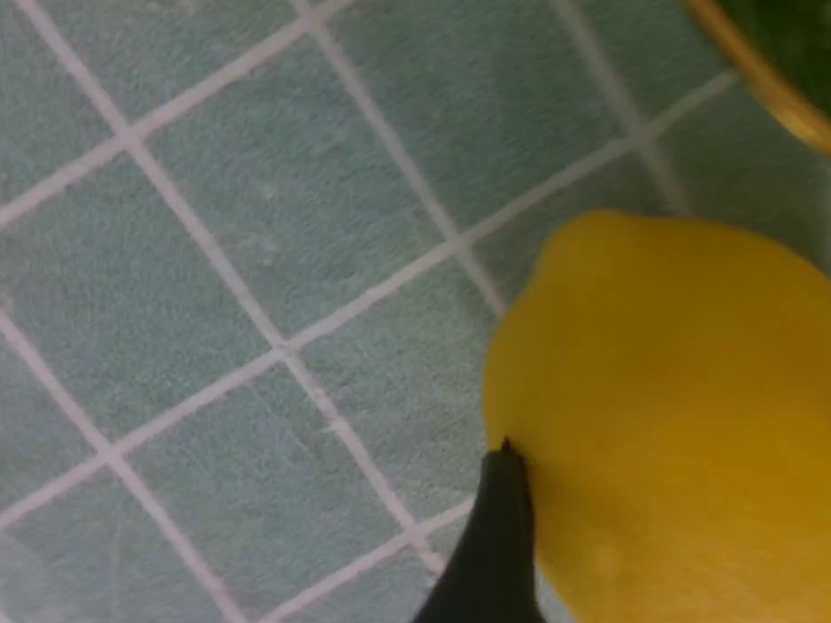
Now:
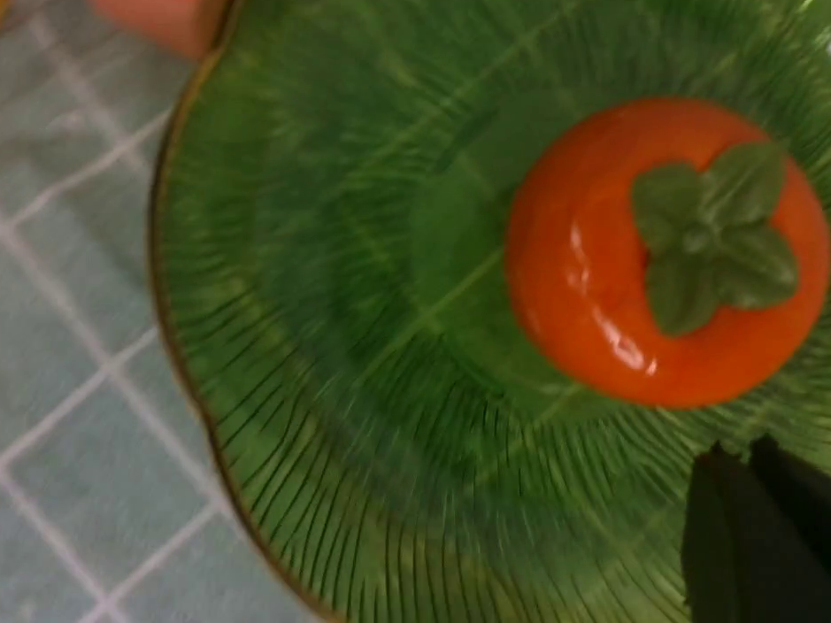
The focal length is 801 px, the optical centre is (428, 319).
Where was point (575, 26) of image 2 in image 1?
out of view
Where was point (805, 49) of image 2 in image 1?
out of view
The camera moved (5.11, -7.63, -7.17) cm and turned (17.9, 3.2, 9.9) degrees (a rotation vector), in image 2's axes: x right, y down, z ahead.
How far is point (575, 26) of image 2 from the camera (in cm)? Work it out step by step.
Match in image 1: out of view, so can't triangulate
Estimated depth ≈ 27.6 cm
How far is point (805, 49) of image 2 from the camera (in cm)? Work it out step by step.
Match in image 1: out of view, so can't triangulate
Estimated depth ≈ 26.3 cm
